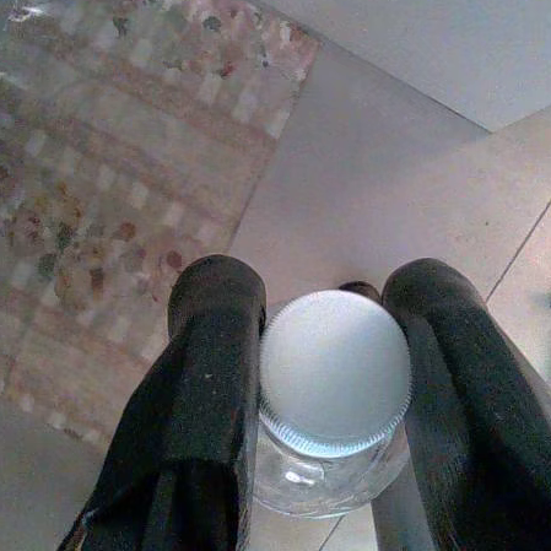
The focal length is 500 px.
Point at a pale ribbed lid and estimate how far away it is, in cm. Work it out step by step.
Position in the image: (335, 373)
Edge pixels: (336, 291), (336, 457)
Size in the image = 457 - 291 = 166 px
True size: about 2.8 cm
Depth = focal length * true size / size in the image = 500 * 2.8 / 166 = 8.4 cm
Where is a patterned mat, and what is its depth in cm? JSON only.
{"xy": [81, 208], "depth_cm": 66.3}
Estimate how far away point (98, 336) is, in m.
0.685
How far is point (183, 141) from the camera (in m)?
0.637
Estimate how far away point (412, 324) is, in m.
0.085
